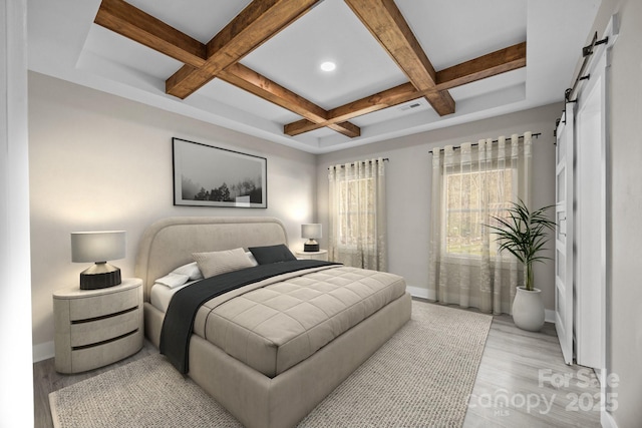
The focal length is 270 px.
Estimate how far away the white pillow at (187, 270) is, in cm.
291.4
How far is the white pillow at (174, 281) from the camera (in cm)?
275.3
